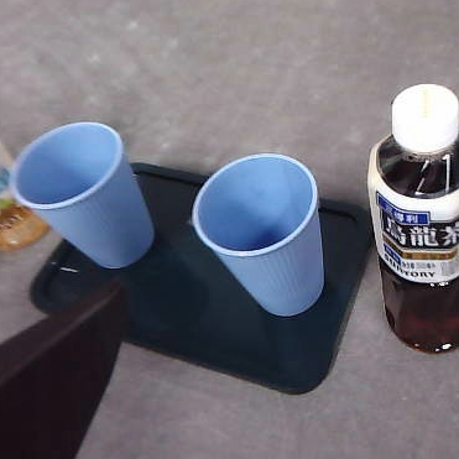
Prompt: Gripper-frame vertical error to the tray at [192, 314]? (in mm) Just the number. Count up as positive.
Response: -196

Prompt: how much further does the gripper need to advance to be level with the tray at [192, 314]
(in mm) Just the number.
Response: 257

